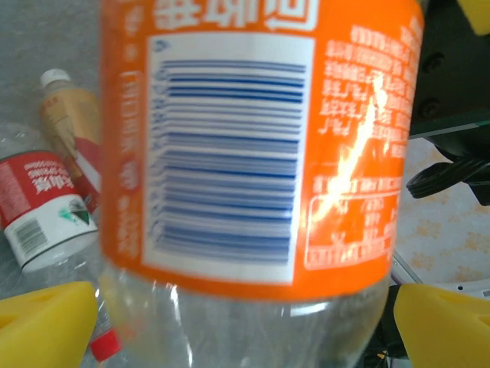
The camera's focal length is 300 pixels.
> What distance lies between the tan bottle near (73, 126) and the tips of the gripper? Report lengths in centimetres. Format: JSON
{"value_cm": 28.9}
